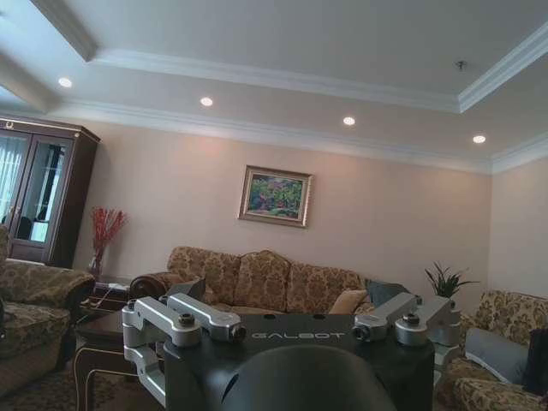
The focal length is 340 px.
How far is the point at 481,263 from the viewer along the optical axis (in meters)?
3.961

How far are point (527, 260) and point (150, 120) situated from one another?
4.461m

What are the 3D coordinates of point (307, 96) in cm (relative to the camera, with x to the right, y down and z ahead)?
(37.1, -106.7, 324.0)

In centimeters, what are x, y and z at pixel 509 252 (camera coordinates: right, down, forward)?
(265.1, 50.2, 368.1)

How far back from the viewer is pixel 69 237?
12.189ft

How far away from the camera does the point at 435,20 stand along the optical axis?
7.264 ft

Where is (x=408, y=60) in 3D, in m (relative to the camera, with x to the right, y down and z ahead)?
(1.121, -1.178, 2.684)

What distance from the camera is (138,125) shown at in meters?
4.109

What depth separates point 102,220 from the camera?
3.699m

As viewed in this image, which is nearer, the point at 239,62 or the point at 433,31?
the point at 433,31

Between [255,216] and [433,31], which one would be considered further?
[255,216]

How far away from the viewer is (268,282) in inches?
140.04

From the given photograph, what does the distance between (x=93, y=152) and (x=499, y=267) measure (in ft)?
15.990

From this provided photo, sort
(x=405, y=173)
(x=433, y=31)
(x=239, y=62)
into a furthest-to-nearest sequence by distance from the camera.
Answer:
(x=405, y=173), (x=239, y=62), (x=433, y=31)

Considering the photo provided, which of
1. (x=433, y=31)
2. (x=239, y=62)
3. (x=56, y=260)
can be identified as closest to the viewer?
(x=433, y=31)

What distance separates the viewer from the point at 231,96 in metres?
3.465

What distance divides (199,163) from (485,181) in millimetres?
3518

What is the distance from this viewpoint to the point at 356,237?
3969 millimetres

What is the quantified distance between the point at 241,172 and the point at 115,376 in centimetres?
247.6

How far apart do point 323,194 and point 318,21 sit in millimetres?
2058

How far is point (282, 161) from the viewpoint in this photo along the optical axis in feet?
13.428

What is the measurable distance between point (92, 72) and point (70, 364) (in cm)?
268.7
